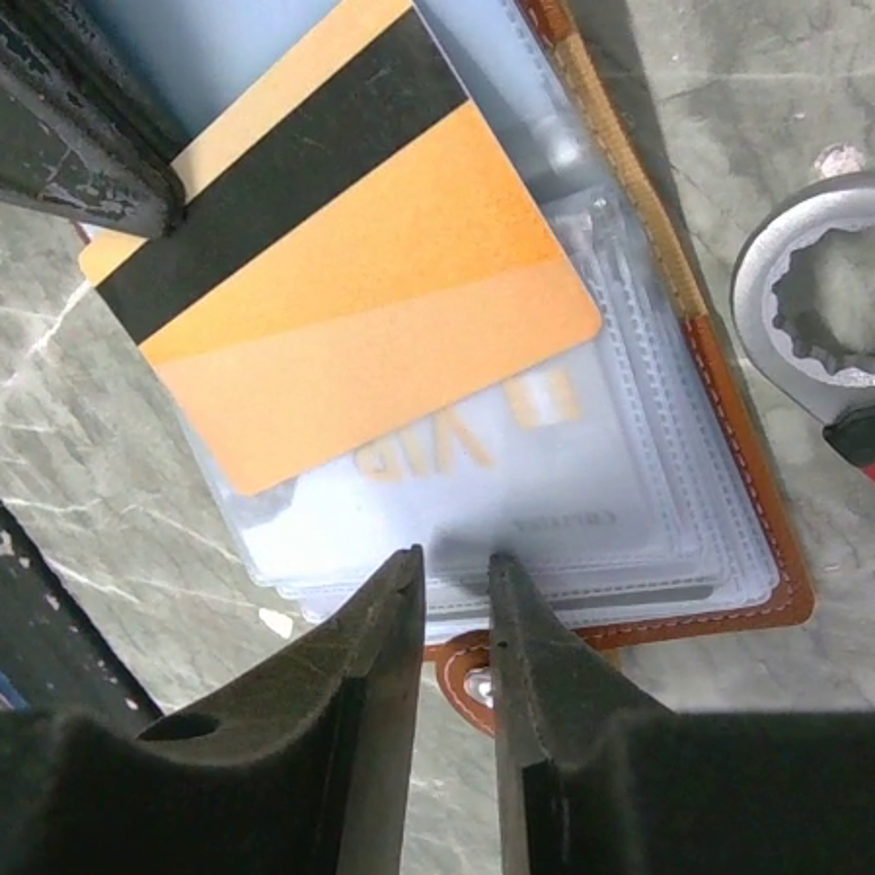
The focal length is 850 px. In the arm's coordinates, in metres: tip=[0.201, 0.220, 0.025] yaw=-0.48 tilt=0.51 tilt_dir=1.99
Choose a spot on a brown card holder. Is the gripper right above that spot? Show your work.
Brown card holder: at (462, 653)
Where the gripper would land: (462, 558)
Error right in the image ≈ 0.001 m
Error up in the image ≈ -0.017 m
Image right, in the arm's axes = (cos(yaw), sin(yaw)) = (cos(-0.48), sin(-0.48)) = (0.887, -0.462)
Image up, in the arm's axes = (-sin(yaw), cos(yaw)) = (0.462, 0.887)
Move = error right × image right + error up × image up = 0.001 × (0.887, -0.462) + (-0.017) × (0.462, 0.887) = (-0.007, -0.016) m
Target = tip + move = (0.201, 0.220) + (-0.007, -0.016) = (0.194, 0.204) m
Distance to move = √((-0.007)² + (-0.016)²) = 0.017 m
Lined up (within 0.02 m)? 0.017 < 0.02, so yes
